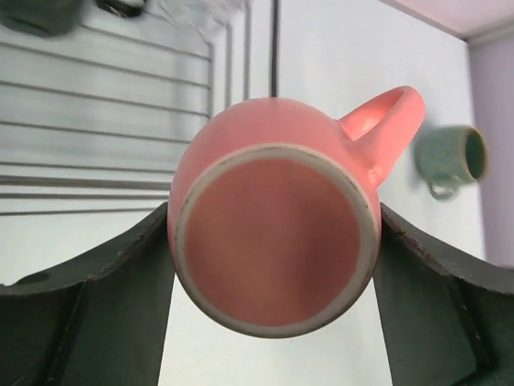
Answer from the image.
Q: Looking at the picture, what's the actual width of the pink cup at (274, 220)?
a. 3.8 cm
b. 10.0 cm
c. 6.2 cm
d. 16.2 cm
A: c
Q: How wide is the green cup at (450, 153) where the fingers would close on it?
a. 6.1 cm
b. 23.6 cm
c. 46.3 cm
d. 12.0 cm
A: d
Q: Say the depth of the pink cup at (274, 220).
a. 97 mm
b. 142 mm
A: a
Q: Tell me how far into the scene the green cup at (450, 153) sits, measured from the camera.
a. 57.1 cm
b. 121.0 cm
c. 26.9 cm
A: a
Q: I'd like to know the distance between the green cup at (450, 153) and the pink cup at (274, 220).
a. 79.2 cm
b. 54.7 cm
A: b
